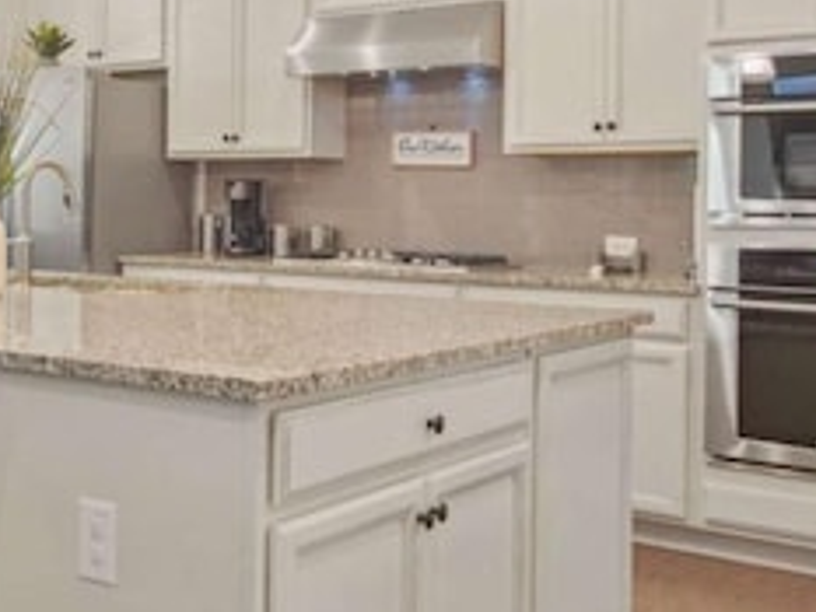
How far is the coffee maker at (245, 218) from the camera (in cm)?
566.0
